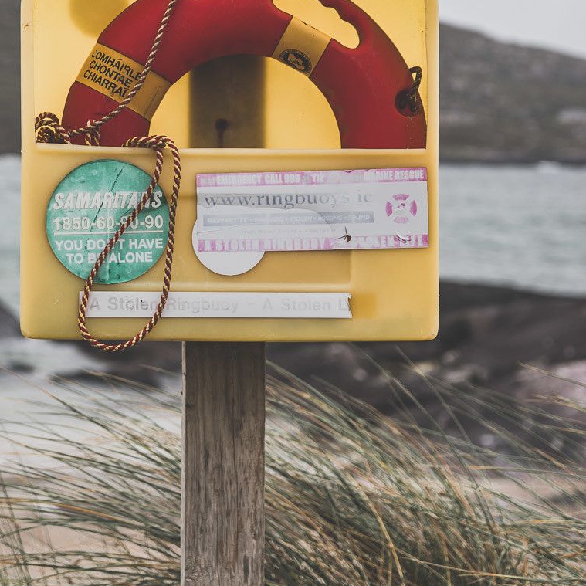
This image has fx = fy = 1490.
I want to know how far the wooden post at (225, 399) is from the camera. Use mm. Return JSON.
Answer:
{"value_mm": 2989}
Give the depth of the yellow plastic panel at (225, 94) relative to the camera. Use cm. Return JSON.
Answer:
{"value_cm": 311.2}
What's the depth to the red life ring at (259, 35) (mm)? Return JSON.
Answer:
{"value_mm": 2901}
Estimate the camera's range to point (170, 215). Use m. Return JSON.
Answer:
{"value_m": 2.754}
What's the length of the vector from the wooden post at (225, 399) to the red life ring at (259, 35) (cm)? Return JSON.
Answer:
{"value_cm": 73.1}
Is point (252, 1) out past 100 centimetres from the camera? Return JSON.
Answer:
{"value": true}
